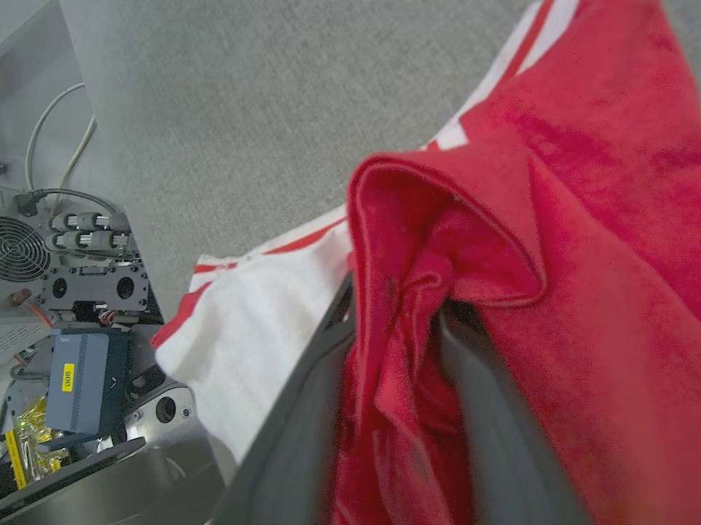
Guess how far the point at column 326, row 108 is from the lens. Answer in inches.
About 5 inches
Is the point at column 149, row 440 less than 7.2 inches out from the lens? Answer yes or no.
No
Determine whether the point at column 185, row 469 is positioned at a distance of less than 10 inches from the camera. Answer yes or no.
No
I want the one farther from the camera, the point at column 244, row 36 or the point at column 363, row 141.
The point at column 244, row 36
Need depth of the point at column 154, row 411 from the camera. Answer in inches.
About 15 inches
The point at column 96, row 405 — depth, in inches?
About 15 inches
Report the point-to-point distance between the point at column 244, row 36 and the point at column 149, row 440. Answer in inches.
About 15 inches
